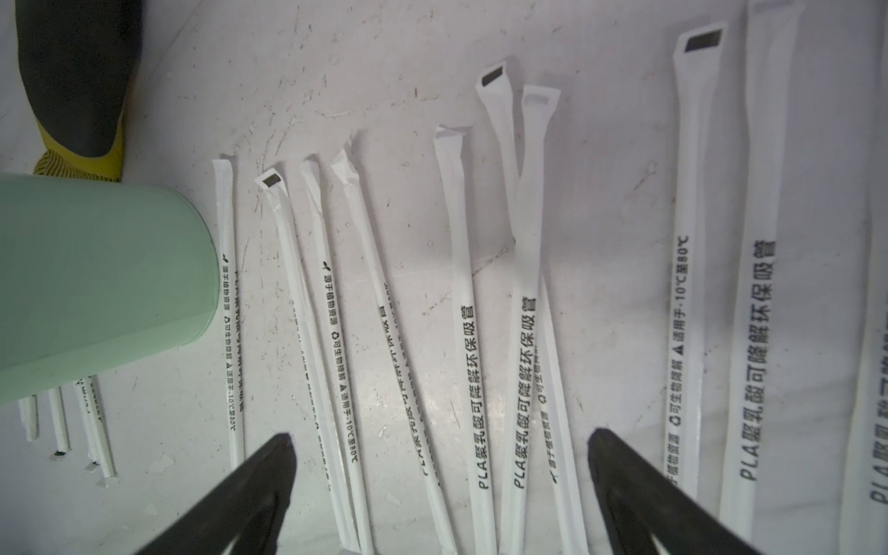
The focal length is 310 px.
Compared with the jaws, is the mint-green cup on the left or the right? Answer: Left!
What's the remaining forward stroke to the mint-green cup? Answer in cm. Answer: 7.4 centimeters forward.
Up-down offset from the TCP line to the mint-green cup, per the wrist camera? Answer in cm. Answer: Should be 2.1 centimeters up.
